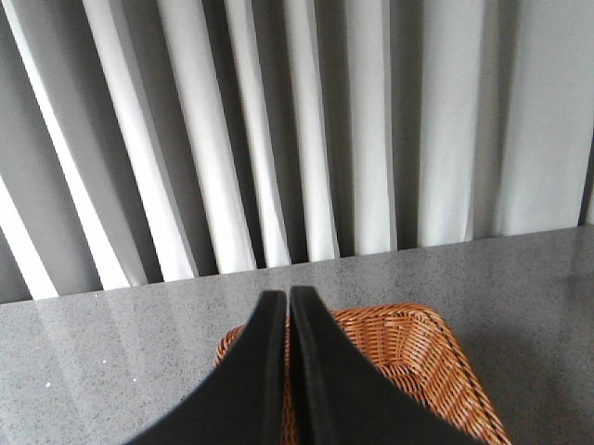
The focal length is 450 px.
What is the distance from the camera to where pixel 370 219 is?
72.0 cm

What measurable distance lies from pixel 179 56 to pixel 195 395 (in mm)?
580

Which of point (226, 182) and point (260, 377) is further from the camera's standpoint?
point (226, 182)

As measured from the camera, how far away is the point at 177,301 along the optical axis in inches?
26.87

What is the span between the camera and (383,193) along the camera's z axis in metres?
0.694

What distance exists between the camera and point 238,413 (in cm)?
6.4

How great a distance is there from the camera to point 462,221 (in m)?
0.728

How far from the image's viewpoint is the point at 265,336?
0.283 feet

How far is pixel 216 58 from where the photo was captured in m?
0.606

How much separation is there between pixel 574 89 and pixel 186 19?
0.532 m

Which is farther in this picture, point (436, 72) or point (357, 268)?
point (357, 268)

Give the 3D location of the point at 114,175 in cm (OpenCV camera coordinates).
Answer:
(-26.8, -3.9, 67.1)

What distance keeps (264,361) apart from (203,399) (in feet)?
0.045

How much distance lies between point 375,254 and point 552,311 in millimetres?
259

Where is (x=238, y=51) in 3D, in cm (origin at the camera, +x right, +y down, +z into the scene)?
(-7.7, -19.5, 59.1)

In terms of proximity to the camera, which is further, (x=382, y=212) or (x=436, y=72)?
(x=382, y=212)

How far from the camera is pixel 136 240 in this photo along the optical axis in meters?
0.723

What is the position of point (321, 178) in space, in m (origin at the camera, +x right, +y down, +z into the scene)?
(0.036, -0.035, 0.679)

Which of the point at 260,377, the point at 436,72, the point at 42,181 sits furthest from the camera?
the point at 42,181

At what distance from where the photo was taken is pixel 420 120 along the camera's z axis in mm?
671

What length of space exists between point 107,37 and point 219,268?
0.379m

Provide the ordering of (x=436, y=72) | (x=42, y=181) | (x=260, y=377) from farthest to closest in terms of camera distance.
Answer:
1. (x=42, y=181)
2. (x=436, y=72)
3. (x=260, y=377)

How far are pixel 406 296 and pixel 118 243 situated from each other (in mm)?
434
